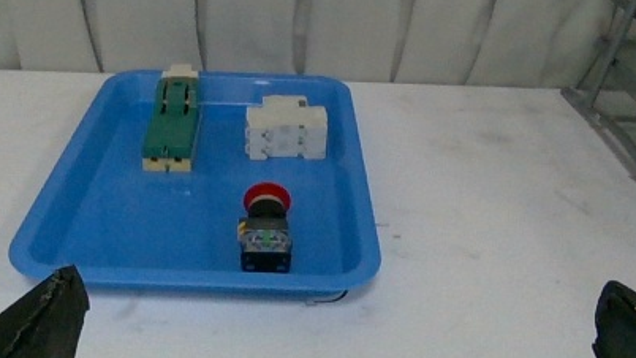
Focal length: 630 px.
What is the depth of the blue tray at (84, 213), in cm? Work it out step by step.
Real size ~ 26.0 cm
Opposite edges: (52, 174), (368, 191)
Size in pixels = sqrt((368 - 52)**2 + (191 - 174)**2) = 316 px
Depth = focal length * real size / size in pixels = 630 * 26.0 / 316 = 51.8 cm
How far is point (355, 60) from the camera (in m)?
0.731
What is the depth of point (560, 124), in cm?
68.2
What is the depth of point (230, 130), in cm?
64.9
